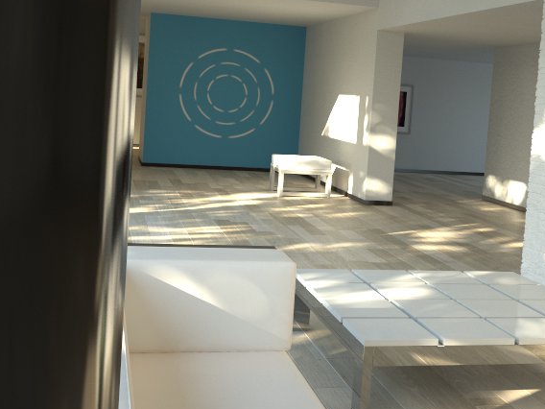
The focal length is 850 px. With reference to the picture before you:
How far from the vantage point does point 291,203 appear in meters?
9.28

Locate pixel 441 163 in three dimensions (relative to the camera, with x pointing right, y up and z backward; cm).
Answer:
(291, 70, -1444)

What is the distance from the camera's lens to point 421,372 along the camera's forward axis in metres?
3.73

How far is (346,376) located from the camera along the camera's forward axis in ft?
11.9

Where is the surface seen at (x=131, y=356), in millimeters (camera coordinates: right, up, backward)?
(-410, -444, -2567)

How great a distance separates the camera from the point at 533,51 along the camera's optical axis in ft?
31.5

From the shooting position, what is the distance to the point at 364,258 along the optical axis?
630 centimetres

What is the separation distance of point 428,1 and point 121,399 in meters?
6.93

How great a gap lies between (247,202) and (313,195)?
1.08 metres

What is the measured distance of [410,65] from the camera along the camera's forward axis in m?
14.1

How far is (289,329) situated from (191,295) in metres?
0.33

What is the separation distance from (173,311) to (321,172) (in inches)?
290

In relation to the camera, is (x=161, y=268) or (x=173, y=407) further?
(x=161, y=268)

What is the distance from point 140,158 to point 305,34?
3.11m

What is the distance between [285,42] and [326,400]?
9723mm

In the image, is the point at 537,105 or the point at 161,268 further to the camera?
the point at 537,105

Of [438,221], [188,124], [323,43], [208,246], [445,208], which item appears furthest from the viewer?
[188,124]

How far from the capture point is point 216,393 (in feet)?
7.54

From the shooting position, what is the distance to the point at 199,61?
12.3m

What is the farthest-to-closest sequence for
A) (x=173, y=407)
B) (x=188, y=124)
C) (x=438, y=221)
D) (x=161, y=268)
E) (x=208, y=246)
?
(x=188, y=124) → (x=438, y=221) → (x=208, y=246) → (x=161, y=268) → (x=173, y=407)

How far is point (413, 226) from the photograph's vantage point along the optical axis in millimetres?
8113

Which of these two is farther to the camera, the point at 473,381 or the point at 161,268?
the point at 473,381

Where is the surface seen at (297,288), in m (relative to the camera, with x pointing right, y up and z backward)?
(0.12, -0.40, -4.14)
